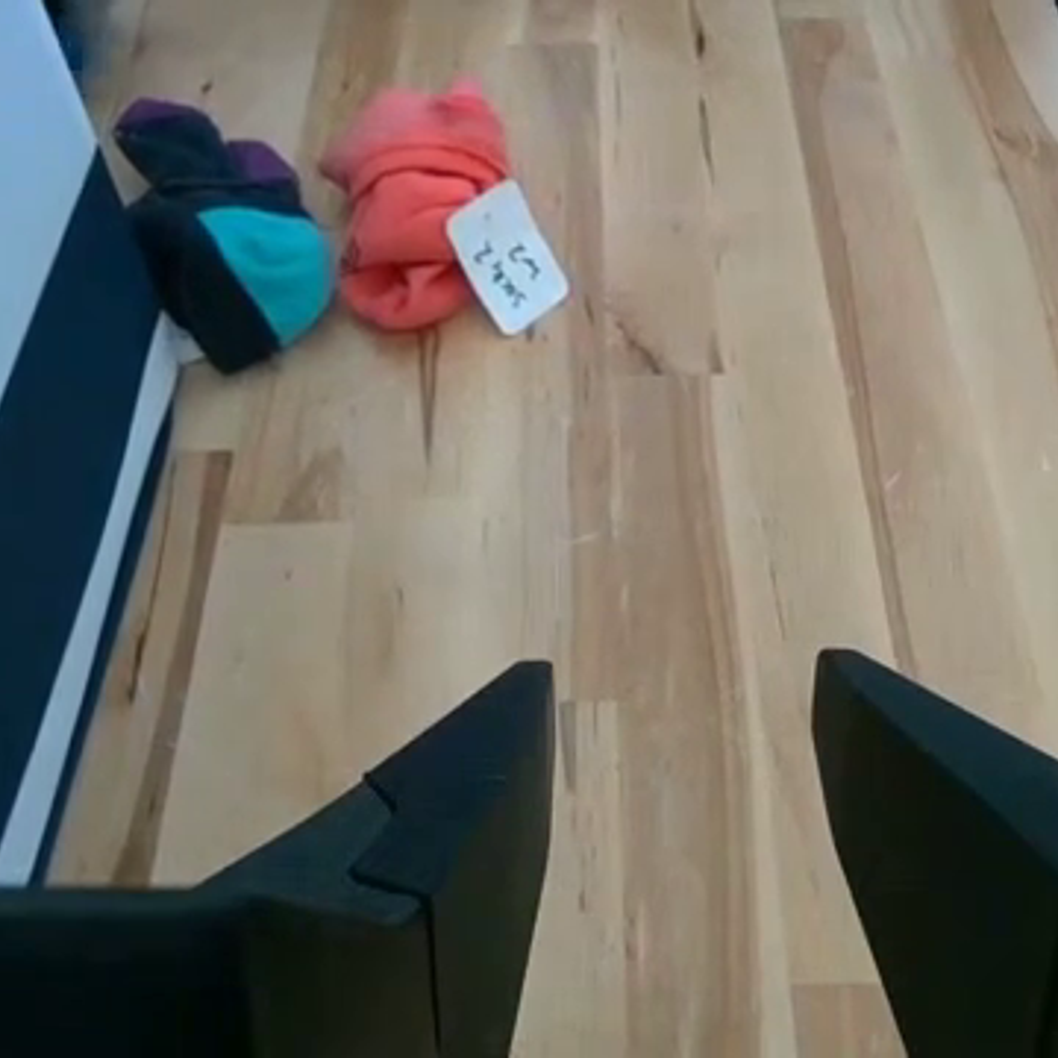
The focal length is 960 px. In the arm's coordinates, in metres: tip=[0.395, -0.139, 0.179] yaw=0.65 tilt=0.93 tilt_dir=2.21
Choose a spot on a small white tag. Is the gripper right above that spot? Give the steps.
Small white tag: pixel (504, 254)
Going straight down, the gripper lands at: (634, 969)
Gap right in the picture: about -0.048 m
Gap up in the picture: about 0.243 m
Picture right, in the arm's axes = (cos(yaw), sin(yaw)) = (cos(0.65), sin(0.65)) = (0.796, 0.605)
Picture up, in the arm's axes = (-sin(yaw), cos(yaw)) = (-0.605, 0.796)
Move = gap right * picture right + gap up * picture up = -0.048 * (0.796, 0.605) + 0.243 * (-0.605, 0.796) = (-0.185, 0.164) m
Target = tip + move = (0.395, -0.139) + (-0.185, 0.164) = (0.210, 0.025) m
Length of the move = sqrt((-0.185)^2 + 0.164^2) = 0.247 m
Lined up (within 0.02 m)? 0.247 >= 0.02, so no
